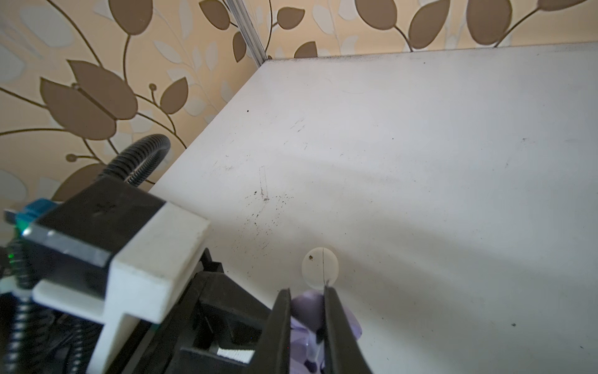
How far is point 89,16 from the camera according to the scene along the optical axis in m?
0.43

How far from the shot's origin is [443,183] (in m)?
0.30

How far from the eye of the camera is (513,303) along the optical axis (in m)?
0.21

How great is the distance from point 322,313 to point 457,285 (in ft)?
0.73

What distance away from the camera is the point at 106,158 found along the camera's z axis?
1.663ft

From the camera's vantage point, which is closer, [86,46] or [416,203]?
[416,203]

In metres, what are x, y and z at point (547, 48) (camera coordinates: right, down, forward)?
(0.429, -0.222, 0.373)

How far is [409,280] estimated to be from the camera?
248 mm

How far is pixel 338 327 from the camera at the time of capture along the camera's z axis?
70 millimetres

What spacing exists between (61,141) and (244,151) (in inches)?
14.86

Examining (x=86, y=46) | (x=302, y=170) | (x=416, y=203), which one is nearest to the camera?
(x=416, y=203)

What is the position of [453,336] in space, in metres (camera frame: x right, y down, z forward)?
(0.148, 0.146, 0.210)

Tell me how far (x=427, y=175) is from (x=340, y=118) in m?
0.21

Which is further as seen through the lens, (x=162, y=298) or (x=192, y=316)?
(x=192, y=316)

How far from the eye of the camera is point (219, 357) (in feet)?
0.36

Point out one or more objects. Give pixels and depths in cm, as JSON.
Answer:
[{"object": "closed white round case", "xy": [320, 267], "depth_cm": 26.9}]

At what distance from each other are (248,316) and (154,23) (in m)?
0.68

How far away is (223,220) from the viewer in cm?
39.5
